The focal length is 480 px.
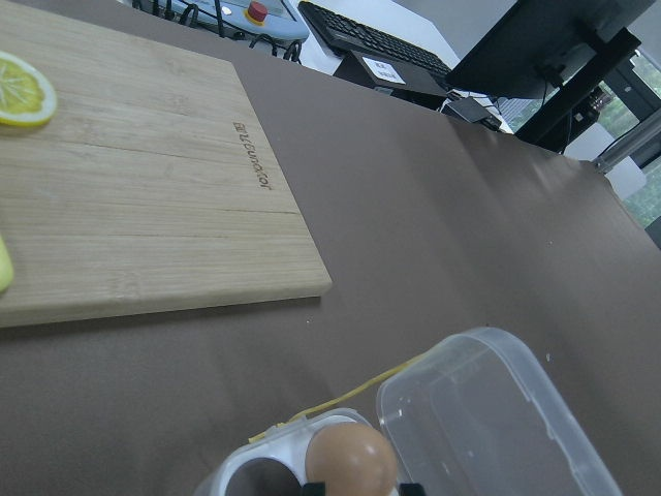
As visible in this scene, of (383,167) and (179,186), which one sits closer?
(179,186)

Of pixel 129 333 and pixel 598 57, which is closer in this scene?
pixel 129 333

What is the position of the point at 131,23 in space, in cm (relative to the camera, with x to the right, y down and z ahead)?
(-17.7, -20.2, 42.4)

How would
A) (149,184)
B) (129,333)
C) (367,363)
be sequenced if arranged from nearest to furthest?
(129,333) < (149,184) < (367,363)

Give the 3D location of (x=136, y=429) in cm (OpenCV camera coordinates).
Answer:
(-9.8, 9.0, 24.1)

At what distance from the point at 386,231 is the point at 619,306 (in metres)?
0.484

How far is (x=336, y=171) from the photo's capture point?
0.480m

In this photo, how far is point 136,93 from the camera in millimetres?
338

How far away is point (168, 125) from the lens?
0.339 meters

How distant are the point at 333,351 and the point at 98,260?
168mm

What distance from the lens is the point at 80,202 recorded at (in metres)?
0.266

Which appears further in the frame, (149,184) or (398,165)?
(398,165)

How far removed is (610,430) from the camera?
51.8 centimetres

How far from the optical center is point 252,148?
0.378 meters

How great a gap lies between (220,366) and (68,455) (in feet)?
0.290

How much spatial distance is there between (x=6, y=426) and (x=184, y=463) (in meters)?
0.084

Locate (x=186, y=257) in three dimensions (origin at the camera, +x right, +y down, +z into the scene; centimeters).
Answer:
(-8.6, 0.4, 28.6)

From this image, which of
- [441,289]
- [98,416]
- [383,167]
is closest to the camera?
[98,416]

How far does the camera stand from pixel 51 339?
0.236m

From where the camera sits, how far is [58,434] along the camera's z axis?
0.724 feet

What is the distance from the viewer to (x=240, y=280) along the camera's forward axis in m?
0.302

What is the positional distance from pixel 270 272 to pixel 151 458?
0.424 feet

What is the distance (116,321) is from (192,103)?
186 millimetres
